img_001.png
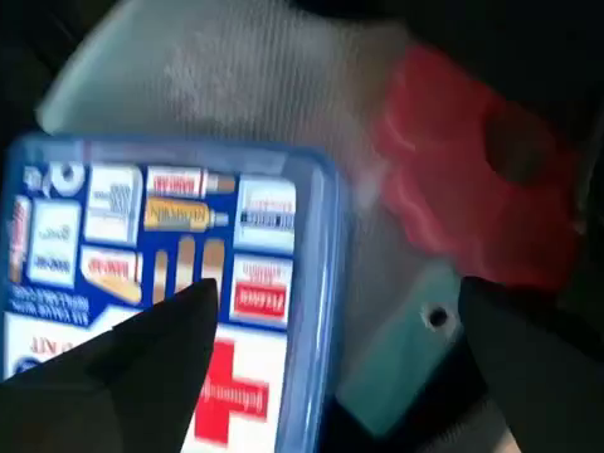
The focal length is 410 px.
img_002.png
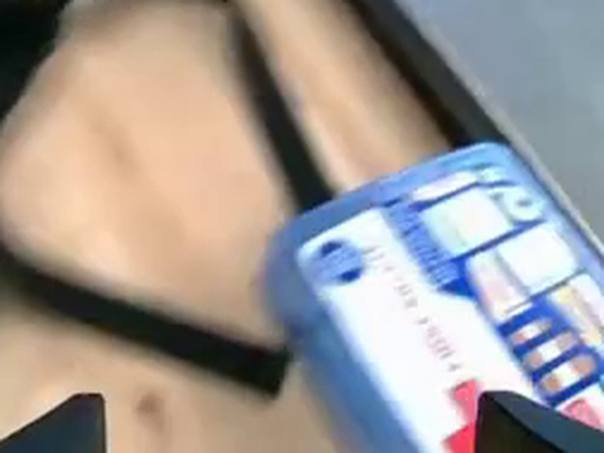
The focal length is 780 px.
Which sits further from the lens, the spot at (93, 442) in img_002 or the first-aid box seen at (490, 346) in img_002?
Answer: That's the first-aid box seen at (490, 346) in img_002.
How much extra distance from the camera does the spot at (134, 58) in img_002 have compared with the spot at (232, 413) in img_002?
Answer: Looks like 0.084 m.
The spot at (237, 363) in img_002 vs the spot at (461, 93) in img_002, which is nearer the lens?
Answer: The spot at (237, 363) in img_002 is nearer.
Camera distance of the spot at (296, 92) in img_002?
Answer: Roughly 0.417 m.
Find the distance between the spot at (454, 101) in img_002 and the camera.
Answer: Estimated at 0.420 m.
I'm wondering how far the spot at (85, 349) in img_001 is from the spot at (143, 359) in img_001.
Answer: Close to 0.009 m.
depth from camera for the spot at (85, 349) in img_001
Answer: Roughly 0.066 m from the viewpoint.
